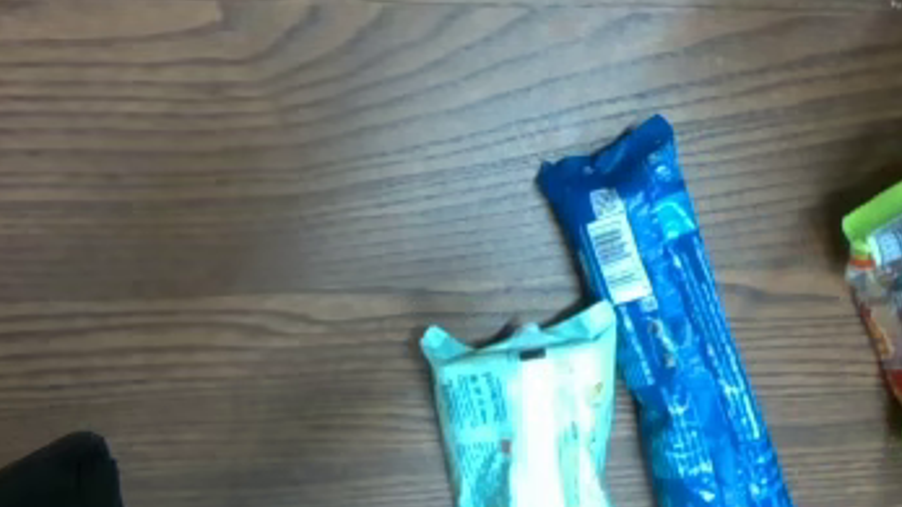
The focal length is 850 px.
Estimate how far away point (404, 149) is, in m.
0.364
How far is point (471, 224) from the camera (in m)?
0.368
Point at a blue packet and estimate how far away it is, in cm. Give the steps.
Position in the image: (614, 191)
Opposite edges: (622, 372), (732, 335)
Size in the image = √((732 - 622)² + (372 - 335)²) = 116 px
Real size ≈ 4.9 cm
Distance from the camera = focal length · real size / size in the image = 850 · 4.9 / 116 = 35.9 cm
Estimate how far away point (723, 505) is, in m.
0.353
